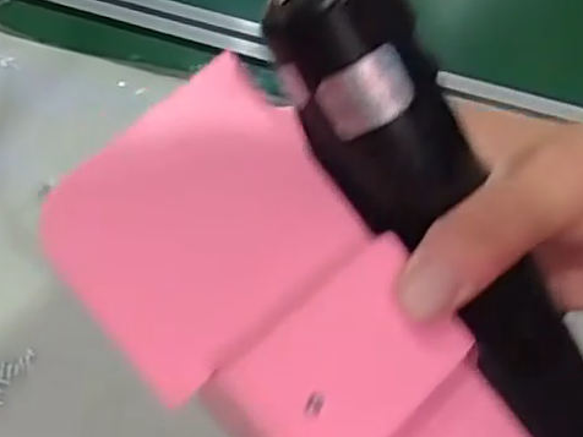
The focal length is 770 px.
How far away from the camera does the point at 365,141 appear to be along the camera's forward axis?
20.2cm

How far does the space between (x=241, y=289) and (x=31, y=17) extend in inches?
18.26

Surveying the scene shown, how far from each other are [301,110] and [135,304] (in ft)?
0.217

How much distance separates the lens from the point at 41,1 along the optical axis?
0.600m

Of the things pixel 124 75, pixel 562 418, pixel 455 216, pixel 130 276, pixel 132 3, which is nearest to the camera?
pixel 130 276

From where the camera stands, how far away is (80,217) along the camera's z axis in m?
0.188

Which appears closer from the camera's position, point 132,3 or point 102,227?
point 102,227

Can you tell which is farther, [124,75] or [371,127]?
[124,75]

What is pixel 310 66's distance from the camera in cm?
19.7

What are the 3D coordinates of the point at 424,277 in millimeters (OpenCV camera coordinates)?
(35, 15, 198)

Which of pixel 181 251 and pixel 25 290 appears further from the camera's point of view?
pixel 25 290

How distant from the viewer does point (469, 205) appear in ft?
0.680

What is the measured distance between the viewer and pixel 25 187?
445 millimetres

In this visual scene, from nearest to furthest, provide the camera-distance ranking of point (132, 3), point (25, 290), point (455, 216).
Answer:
point (455, 216)
point (25, 290)
point (132, 3)

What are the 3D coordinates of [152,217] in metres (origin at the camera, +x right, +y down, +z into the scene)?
(-0.035, 0.000, 0.193)

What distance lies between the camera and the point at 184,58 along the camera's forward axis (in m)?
0.549

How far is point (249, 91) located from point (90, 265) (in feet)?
0.204

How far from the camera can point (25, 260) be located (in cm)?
40.8

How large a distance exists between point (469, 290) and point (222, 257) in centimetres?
6.5

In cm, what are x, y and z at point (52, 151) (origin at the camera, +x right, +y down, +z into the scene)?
(-14.4, -4.1, 46.8)

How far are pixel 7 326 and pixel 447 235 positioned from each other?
0.254 m

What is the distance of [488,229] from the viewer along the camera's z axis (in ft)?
0.665

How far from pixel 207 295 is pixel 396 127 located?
0.066 m
